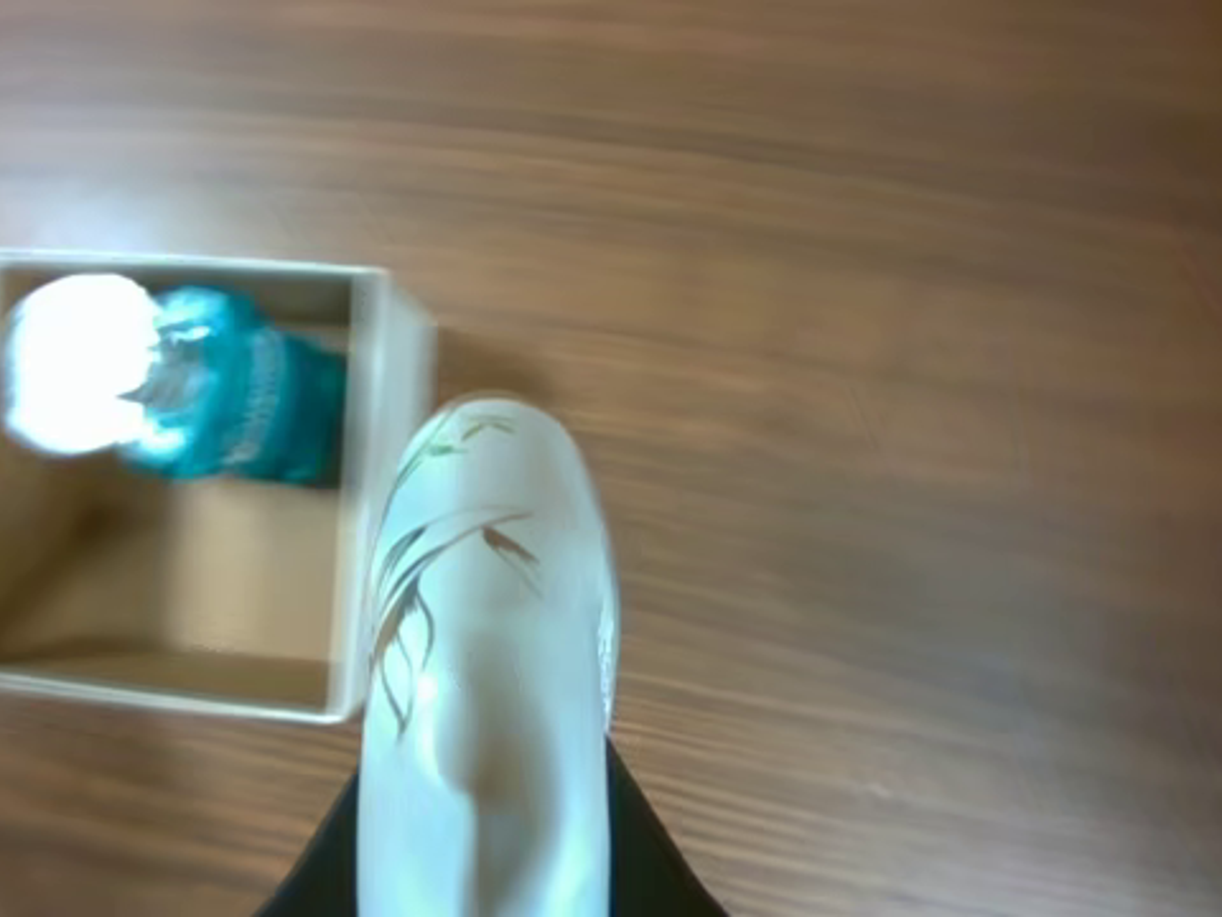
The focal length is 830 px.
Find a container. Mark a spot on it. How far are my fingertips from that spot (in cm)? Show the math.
Where the fingertips would meet: pixel (510, 759), depth ≈ 9.5 cm
Container: pixel (138, 589), depth ≈ 44.5 cm
Ahead = object depth - fingertip depth = 44.5 - 9.5 = 35.0 cm
Right of the fingertips ≈ -20.2 cm
Down from the fingertips ≈ 3.8 cm
Straight-line distance = √(ahead² + right² + down²) = √(35.0² + (-20.2)² + 3.8²) = 40.6 cm
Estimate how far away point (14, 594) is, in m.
0.400
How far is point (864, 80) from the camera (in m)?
0.422
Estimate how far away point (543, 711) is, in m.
0.071
